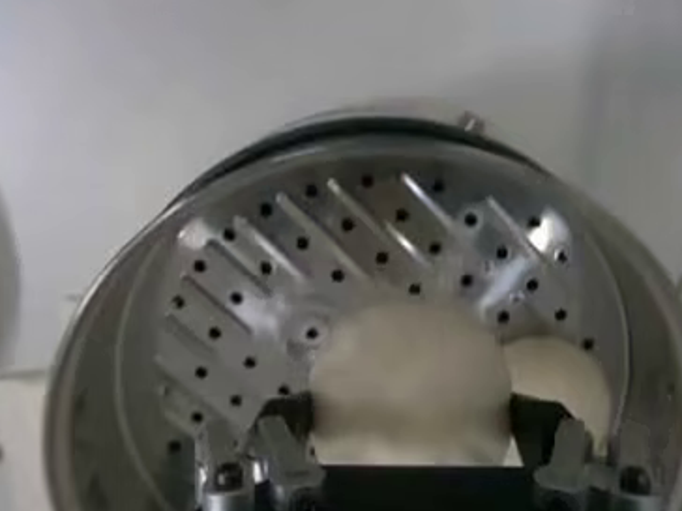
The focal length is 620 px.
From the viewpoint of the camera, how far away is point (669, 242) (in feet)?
1.559

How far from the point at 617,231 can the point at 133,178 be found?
33.9 cm

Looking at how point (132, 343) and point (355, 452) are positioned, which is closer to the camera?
point (355, 452)

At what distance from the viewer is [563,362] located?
1.022 feet

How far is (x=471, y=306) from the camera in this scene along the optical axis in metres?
0.325

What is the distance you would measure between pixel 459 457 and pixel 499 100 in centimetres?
30.4

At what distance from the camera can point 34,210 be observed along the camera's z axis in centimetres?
45.6

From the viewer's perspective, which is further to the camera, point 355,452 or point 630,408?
point 630,408

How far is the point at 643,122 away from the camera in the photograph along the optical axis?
1.470 feet

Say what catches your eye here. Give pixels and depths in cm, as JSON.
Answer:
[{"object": "baozi", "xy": [407, 380], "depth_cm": 21.5}]

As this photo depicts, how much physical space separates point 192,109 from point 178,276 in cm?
16.3

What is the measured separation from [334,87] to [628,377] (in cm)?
27.0

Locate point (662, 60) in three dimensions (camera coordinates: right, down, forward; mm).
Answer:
(236, -143, 436)

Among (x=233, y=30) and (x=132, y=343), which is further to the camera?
(x=233, y=30)

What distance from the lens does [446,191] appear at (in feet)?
1.002

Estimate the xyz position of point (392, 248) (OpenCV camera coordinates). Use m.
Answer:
(0.027, -0.004, 0.315)

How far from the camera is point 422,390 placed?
0.700 feet

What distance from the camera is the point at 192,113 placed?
0.439 metres
